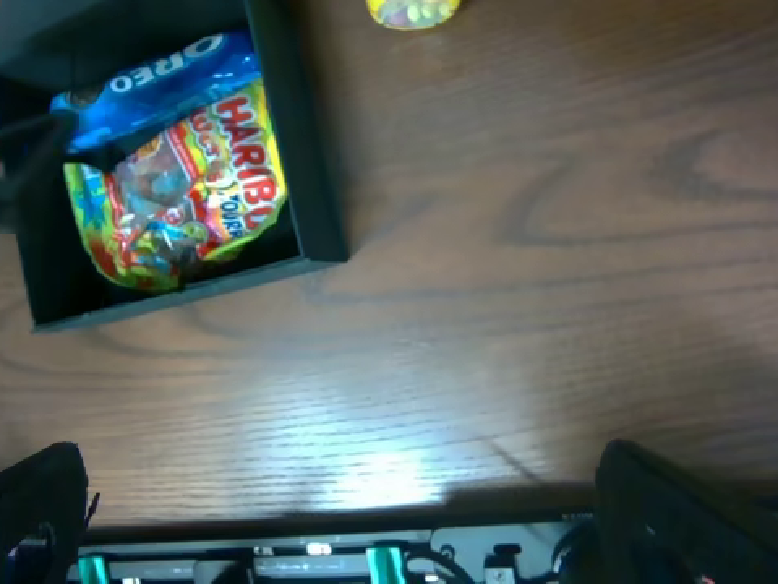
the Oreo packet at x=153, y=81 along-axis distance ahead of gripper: 303 mm
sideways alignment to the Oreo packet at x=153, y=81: left by 123 mm
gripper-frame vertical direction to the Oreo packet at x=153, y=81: up
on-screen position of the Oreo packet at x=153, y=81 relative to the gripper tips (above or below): above
